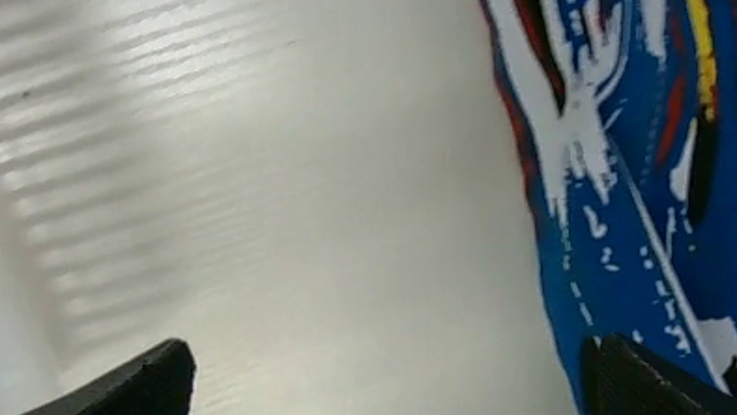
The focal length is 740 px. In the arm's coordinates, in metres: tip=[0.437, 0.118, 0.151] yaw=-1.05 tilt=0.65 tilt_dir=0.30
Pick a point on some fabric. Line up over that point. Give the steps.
Fabric: at (732, 43)
Spot straight below the gripper: (332, 221)
Error right in the image ≈ 0.155 m
Error up in the image ≈ 0.067 m
Image right, in the arm's axes = (cos(yaw), sin(yaw)) = (cos(-1.05), sin(-1.05)) = (0.498, -0.867)
Image up, in the arm's axes = (-sin(yaw), cos(yaw)) = (0.867, 0.498)
Move = error right × image right + error up × image up = 0.155 × (0.498, -0.867) + 0.067 × (0.867, 0.498) = (0.135, -0.101) m
Goal = tip + move = (0.437, 0.118) + (0.135, -0.101) = (0.572, 0.017) m
Distance to move = √(0.135² + (-0.101)²) = 0.169 m
Already lined up (within 0.02 m)? 0.169 ≥ 0.02, so no
